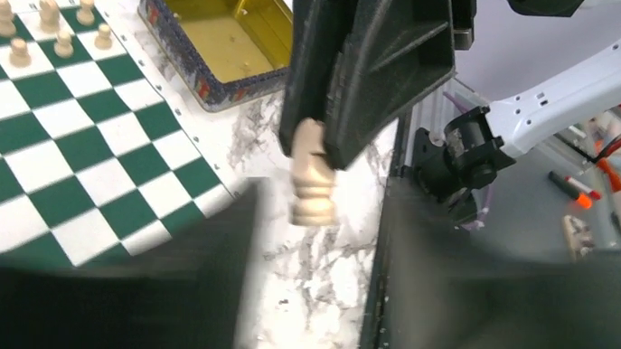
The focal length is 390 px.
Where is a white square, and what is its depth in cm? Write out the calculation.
Position in the image: (85, 236)
Opposite edges: (75, 218), (96, 255)
Size in pixels = √((96 − 75)² + (255 − 218)²) = 43 px
Physical size ≈ 3.7 cm
Depth = focal length × physical size ÷ size in pixels = 390 × 3.7 ÷ 43 = 33.6 cm
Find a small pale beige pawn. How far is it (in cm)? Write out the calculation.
Position in the image: (315, 174)
Opposite edges: (313, 119), (313, 225)
Size in pixels = 225 − 119 = 106 px
Physical size ≈ 3.8 cm
Depth = focal length × physical size ÷ size in pixels = 390 × 3.8 ÷ 106 = 14.0 cm
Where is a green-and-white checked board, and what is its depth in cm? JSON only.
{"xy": [88, 177], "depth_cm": 35.1}
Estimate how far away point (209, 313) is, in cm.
8.2
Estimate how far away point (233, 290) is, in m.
0.101
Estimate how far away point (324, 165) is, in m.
0.140
